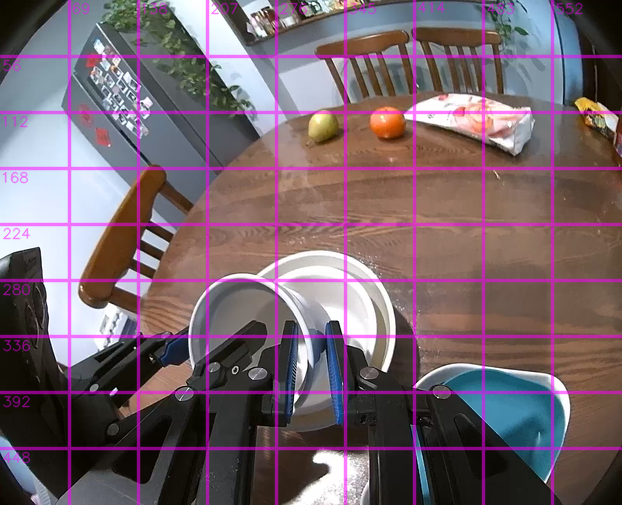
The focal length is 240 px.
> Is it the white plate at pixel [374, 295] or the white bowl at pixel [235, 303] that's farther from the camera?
white plate
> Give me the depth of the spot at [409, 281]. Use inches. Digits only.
8.4
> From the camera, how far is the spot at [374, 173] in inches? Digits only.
12.4
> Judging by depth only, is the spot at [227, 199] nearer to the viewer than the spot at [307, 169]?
No
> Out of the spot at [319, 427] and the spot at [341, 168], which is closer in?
spot at [319, 427]
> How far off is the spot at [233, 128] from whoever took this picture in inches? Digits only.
46.5
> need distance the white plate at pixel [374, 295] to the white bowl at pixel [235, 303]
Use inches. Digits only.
3.8
